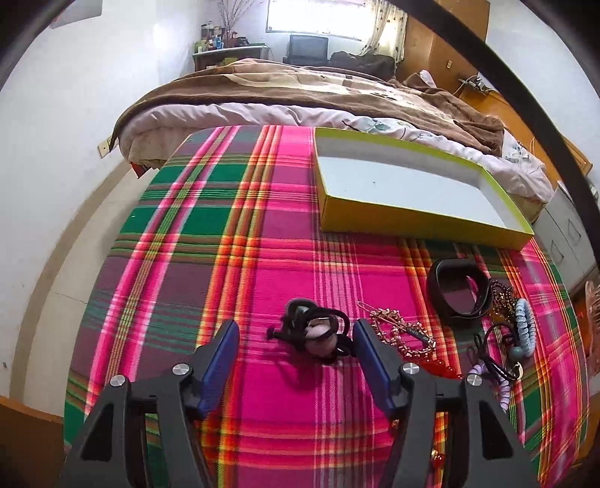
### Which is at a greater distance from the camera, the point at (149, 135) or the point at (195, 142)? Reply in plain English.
Of the point at (149, 135) and the point at (195, 142), the camera is farther from the point at (149, 135).

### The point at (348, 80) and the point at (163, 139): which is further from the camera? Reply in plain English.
Of the point at (348, 80) and the point at (163, 139), the one with the larger depth is the point at (348, 80).

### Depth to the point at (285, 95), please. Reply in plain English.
The point at (285, 95) sits 59.6 cm from the camera.

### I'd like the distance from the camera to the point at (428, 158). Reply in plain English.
From the lens, the point at (428, 158) is about 26.4 cm away.

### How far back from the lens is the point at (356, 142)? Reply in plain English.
The point at (356, 142) lies at roughly 25.7 cm from the camera.

